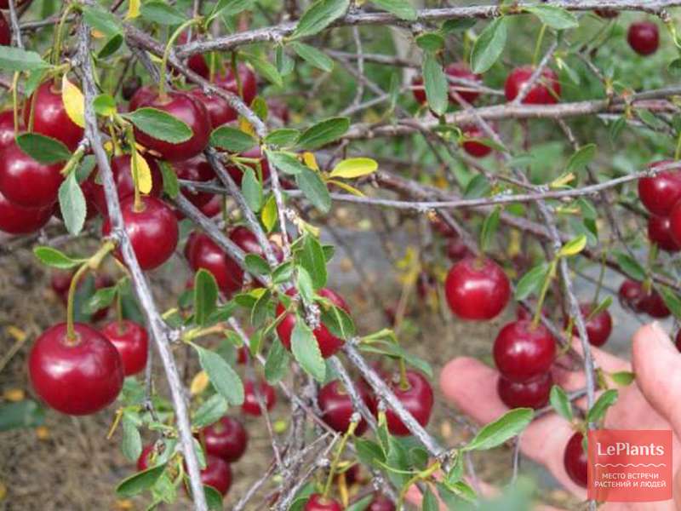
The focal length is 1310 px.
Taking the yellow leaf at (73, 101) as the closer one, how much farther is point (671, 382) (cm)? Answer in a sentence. That's about 12.6 cm.
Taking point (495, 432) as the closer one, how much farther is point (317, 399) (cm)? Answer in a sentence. That's about 7.7 cm.
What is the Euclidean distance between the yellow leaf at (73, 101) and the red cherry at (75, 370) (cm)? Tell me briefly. Roughly 6.7 cm in a straight line.
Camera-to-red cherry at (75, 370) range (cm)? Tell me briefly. 32.6 cm, roughly.
